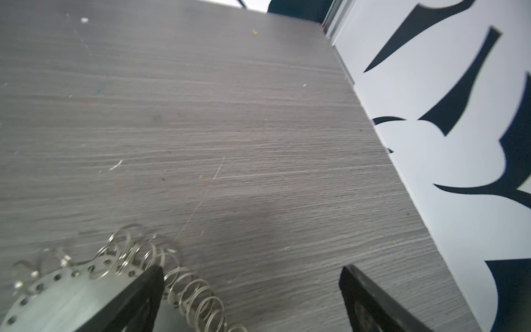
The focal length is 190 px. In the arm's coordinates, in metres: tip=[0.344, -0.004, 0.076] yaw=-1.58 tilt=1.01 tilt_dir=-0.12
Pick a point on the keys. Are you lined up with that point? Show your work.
Keys: pixel (195, 296)
Where the gripper would land if lowered vertically: (236, 279)
Offset right in the picture ≈ -0.031 m
Offset up in the picture ≈ -0.011 m
Picture right, in the arm's axes = (cos(yaw), sin(yaw)) = (cos(-1.58), sin(-1.58)) = (-0.009, -1.000)
Picture up, in the arm's axes = (-sin(yaw), cos(yaw)) = (1.000, -0.009)
Move = offset right · picture right + offset up · picture up = -0.031 · (-0.009, -1.000) + (-0.011) · (1.000, -0.009) = (-0.011, 0.031) m
New position = tip + move = (0.344, -0.004) + (-0.011, 0.031) = (0.333, 0.027) m
Length of the move = √((-0.011)² + 0.031²) = 0.033 m
Lined up (within 0.02 m)? 0.033 ≥ 0.02, so no
